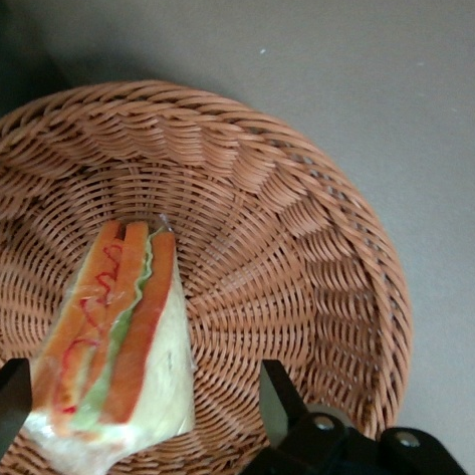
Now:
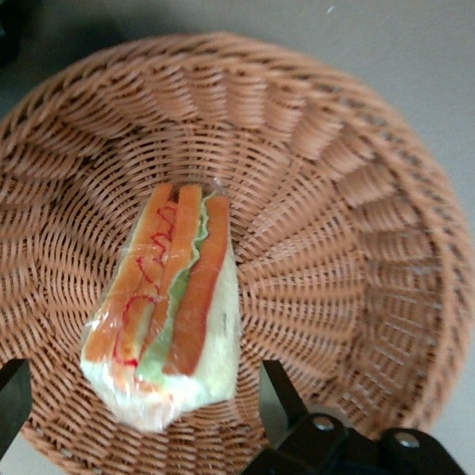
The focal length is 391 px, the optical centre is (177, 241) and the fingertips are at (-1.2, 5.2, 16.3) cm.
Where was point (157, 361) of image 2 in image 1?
[94, 409]
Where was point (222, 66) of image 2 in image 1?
[156, 112]
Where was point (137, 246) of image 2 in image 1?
[80, 287]
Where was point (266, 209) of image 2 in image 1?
[213, 243]
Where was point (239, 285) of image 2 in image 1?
[190, 319]
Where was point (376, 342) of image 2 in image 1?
[327, 367]
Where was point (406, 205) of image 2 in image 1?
[340, 237]
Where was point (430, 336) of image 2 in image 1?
[373, 362]
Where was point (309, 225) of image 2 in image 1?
[256, 257]
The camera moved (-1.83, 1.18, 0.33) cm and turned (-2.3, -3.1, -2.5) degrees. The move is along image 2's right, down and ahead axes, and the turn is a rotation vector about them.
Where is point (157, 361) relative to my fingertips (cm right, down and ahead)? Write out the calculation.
Match in image 1: (94, 409)
Lens distortion: small
With the camera's turn undone = (94, 409) rotated by (2.3, 3.1, 2.5) degrees = (110, 386)
Disparity in x = 110 - 157 = -47 px
Pixels from centre = 110 - 177 = -67 px
Depth = (focal length · move right - pixels from centre · move ahead) / disparity = (391 · (-1.83) - (-67) · 0.33) / (-47) = (-715.53 - (-22.11)) / (-47) = -693.42 / (-47) = 14.8 cm
Right of the camera = (x - centre x) · depth / focal length = (157 - 177) · 14.8 / 391 = -0.8 cm
Down from the camera = (y - centre y) · depth / focal length = (361 - 241) · 14.8 / 391 = 4.5 cm
Offset = (right, down, depth) - fingertips = (-0.8, 4.5, 14.8) - (-1.2, 5.2, 16.3) = (0.4, -0.7, -1.5) cm
Between the fingers? yes
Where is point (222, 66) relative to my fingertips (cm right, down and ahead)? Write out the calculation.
Match in image 1: (156, 112)
Lens distortion: small
With the camera's turn undone = (156, 112) rotated by (2.3, 3.1, 2.5) degrees = (183, 94)
Disparity in x = 183 - 222 = -39 px
Pixels from centre = 183 - 177 = 6 px
Depth = (focal length · move right - pixels from centre · move ahead) / disparity = (391 · (-1.83) - 6 · 0.33) / (-39) = (-715.53 - 1.98) / (-39) = -717.51 / (-39) = 18.4 cm
Right of the camera = (x - centre x) · depth / focal length = (222 - 177) · 18.4 / 391 = 2.1 cm
Down from the camera = (y - centre y) · depth / focal length = (66 - 241) · 18.4 / 391 = -8.2 cm
Offset = (right, down, depth) - fingertips = (2.1, -8.2, 18.4) - (-1.2, 5.2, 16.3) = (3.3, -13.4, 2.1) cm
Between the fingers? no
